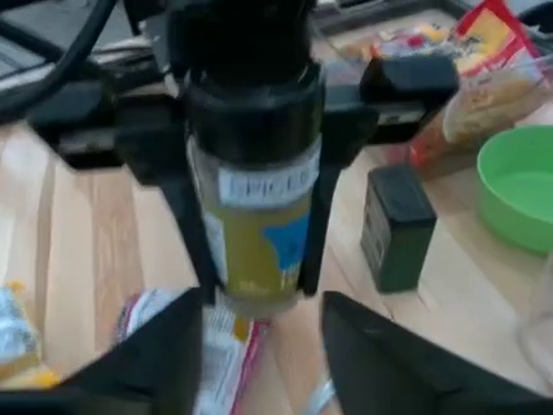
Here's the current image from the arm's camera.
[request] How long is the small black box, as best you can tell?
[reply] Approximately 9.8 centimetres
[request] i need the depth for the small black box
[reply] Approximately 27.0 centimetres
